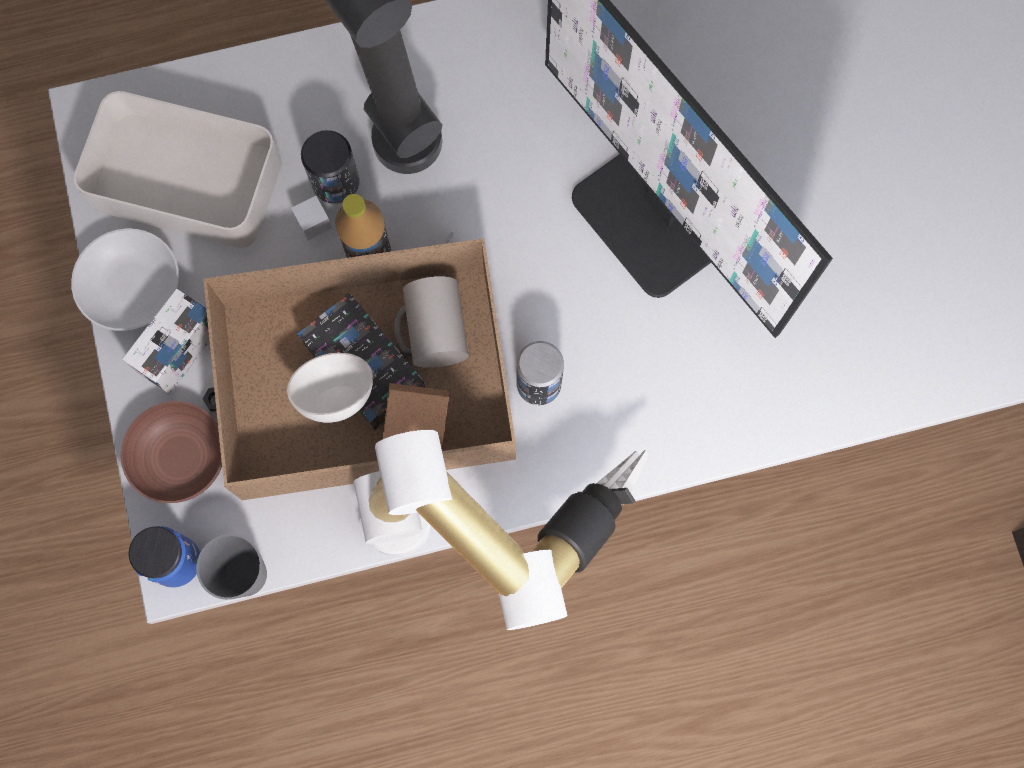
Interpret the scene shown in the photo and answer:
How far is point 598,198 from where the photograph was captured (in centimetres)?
201.3

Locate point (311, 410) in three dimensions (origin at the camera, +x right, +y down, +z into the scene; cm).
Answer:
(-28.1, 3.7, 185.6)

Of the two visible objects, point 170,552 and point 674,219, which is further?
point 674,219

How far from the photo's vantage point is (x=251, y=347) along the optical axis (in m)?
1.965

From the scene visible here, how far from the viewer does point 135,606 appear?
8.436ft

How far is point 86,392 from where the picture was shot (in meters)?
2.674

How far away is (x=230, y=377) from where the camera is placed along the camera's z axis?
1.942 meters

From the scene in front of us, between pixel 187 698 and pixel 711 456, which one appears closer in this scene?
pixel 711 456

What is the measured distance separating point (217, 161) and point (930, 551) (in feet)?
5.052

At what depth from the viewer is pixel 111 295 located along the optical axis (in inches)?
78.12

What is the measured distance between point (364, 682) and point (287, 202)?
992 mm

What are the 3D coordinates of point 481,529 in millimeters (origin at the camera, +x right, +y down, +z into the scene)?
(-36, 174, 1586)

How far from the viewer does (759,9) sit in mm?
2099

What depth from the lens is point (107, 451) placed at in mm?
2645

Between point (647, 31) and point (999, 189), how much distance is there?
0.594 m

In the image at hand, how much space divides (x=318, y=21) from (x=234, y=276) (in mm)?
1185

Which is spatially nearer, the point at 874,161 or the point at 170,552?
the point at 170,552
